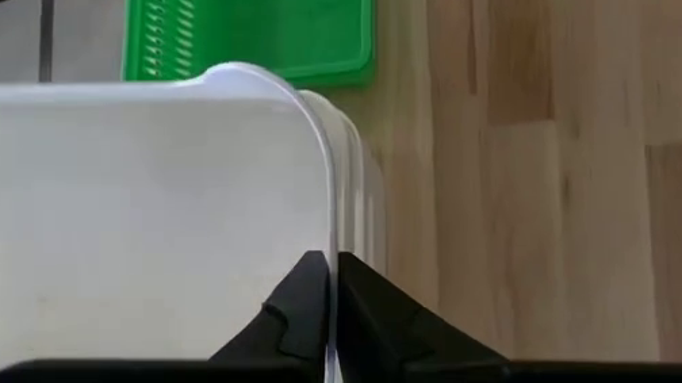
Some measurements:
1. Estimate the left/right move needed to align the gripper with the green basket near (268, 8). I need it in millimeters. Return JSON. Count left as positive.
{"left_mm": 34}
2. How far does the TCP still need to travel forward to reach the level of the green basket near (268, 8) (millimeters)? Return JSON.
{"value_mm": 278}
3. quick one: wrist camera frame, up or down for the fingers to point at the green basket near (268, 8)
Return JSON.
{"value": "up"}
